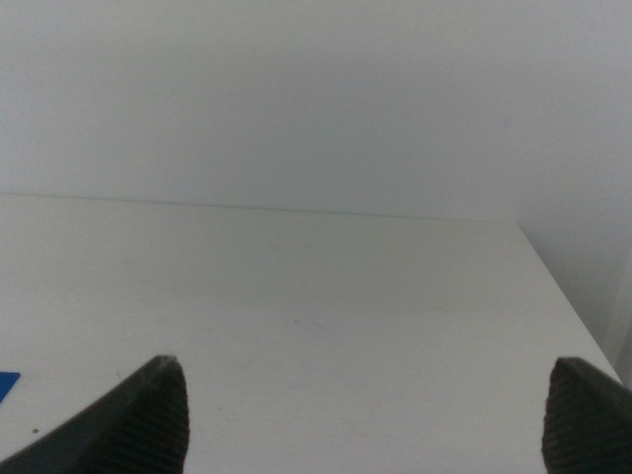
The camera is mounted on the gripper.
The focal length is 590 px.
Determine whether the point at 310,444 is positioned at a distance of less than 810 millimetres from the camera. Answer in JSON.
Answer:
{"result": true}
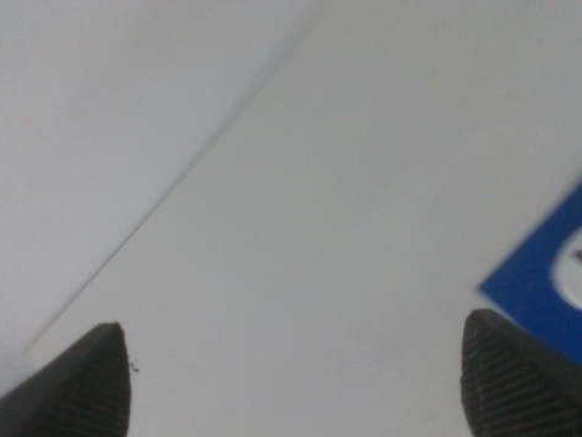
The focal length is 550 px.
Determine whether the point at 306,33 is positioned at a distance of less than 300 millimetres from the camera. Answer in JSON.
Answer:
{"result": false}
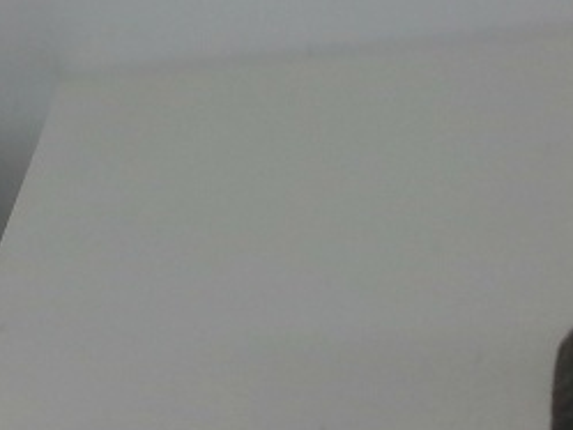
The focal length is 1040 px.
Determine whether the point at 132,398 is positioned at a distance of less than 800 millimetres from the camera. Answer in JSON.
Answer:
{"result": true}
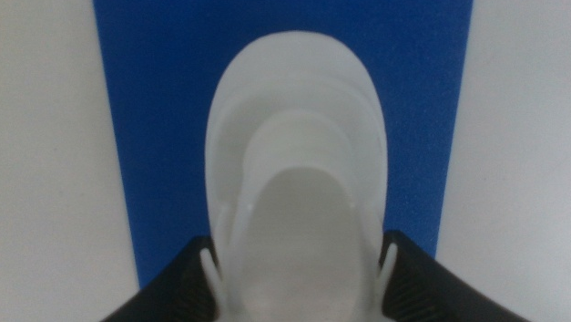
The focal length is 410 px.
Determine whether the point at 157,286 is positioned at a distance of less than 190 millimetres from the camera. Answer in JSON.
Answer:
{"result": true}
